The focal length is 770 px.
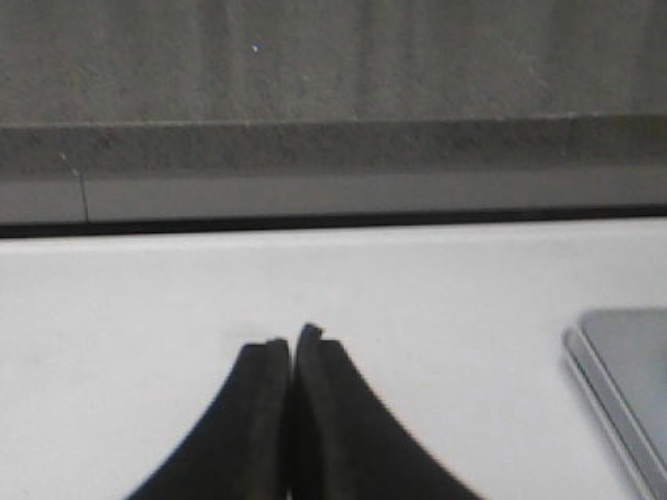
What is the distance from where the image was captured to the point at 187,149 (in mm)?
562

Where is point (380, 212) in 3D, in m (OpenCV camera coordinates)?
(0.038, -0.031, 0.630)

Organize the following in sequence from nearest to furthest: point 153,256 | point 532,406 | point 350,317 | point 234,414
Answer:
point 234,414 → point 532,406 → point 350,317 → point 153,256

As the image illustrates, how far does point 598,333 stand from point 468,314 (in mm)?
92

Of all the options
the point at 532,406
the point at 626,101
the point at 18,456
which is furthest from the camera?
the point at 626,101

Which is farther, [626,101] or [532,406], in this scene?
[626,101]

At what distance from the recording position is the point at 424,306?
544mm

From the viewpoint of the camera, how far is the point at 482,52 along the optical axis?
70.0 cm

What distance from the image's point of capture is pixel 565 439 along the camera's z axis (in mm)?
447

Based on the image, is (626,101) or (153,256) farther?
(626,101)

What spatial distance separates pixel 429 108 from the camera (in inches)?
23.22

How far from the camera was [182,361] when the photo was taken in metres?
0.485

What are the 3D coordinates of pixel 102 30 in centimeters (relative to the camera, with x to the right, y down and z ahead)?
(-22.0, -20.9, 71.6)

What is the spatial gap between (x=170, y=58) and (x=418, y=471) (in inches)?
24.67

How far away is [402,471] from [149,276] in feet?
1.625

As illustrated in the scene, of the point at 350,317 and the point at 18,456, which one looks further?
the point at 350,317

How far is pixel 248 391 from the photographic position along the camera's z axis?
0.103 m

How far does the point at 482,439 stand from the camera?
44.2 centimetres

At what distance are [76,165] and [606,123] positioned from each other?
1.311 feet

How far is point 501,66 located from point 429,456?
2.057 feet

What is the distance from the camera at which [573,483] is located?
1.380ft

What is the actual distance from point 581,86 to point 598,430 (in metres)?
0.303

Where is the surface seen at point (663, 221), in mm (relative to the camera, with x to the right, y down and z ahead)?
(270, -24, 653)
